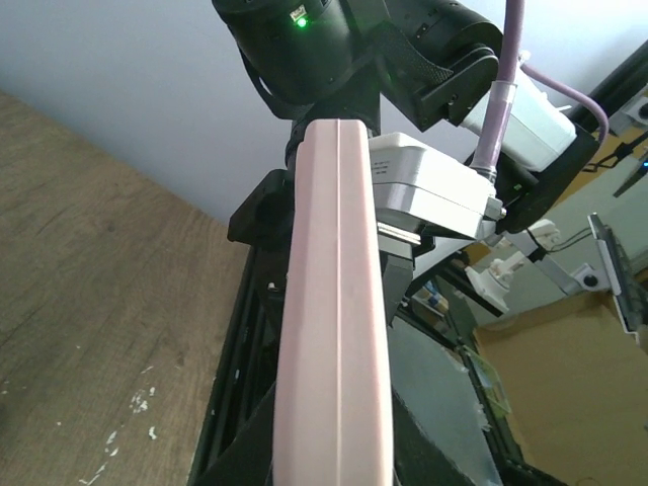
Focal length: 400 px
How much distance separates the camera from the point at (562, 361), in cm? Number only.
309.6
The point at (508, 168) and the point at (198, 20): which one is nearer to the camera?
point at (508, 168)
Does the point at (173, 374) fall at a range of less than 60 cm from the camera?
Yes
What depth would a depth sensor at the camera report for the point at (338, 356), in cm? Number only.
6.1
Looking at this photo, what's the depth of the point at (563, 32), in cm? Number only.
62.0
Distance of the point at (563, 32) relative to the point at (70, 126), in cm? Number only.
82.2
Can you tell how far the point at (70, 126) is from the camera, in cm? Number only.
66.6
